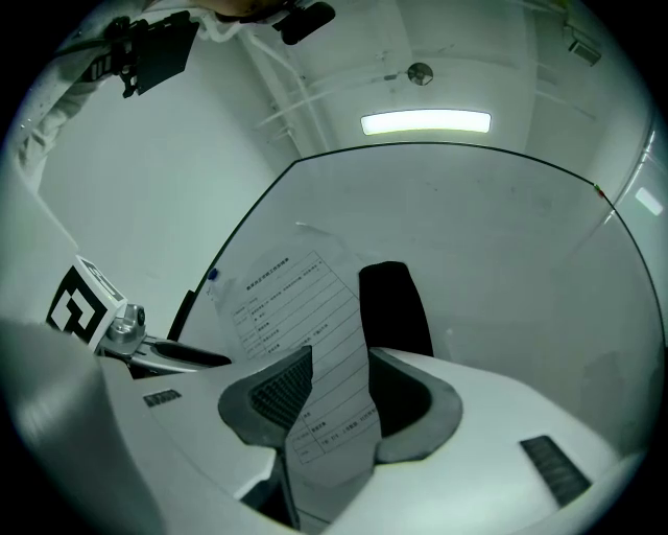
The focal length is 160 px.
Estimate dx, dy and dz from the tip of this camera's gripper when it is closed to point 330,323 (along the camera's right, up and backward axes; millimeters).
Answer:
(1, -9, -67)

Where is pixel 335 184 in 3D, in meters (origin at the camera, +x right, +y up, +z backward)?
(0.000, 0.195, -0.340)

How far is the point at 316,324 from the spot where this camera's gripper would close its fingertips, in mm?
73

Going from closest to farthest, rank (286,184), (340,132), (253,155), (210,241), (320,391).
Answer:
(320,391) < (286,184) < (210,241) < (253,155) < (340,132)

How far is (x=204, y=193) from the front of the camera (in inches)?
45.05

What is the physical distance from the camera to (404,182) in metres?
0.28

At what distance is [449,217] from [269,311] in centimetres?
29.6

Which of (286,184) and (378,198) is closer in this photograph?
(378,198)

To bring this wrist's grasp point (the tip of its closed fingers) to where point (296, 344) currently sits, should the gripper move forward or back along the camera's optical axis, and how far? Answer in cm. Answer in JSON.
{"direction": "forward", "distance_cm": 6.3}

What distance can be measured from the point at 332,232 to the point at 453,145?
0.46m

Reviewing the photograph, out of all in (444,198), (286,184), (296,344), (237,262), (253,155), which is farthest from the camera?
(253,155)

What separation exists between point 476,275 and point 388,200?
0.18 m

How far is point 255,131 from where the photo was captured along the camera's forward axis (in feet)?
4.81

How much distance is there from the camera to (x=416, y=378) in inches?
2.36

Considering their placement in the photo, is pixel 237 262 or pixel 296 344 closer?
pixel 296 344

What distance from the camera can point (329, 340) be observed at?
163mm

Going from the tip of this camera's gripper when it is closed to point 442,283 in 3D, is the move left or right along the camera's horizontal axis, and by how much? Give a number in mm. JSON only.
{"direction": "right", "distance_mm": 128}

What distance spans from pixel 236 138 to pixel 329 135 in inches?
46.95

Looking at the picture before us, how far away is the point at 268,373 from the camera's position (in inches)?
2.61

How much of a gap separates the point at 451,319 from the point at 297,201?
364 mm

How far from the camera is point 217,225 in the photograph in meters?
1.26

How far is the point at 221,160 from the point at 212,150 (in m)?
0.14

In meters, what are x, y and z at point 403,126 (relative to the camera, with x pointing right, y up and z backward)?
(0.616, 1.289, -1.081)

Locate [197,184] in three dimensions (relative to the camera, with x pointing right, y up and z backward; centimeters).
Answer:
(-128.7, 78.5, -108.5)

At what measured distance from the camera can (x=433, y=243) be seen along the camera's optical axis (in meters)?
0.19

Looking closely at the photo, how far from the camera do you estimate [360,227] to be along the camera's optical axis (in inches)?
9.46

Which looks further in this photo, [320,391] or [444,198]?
[444,198]
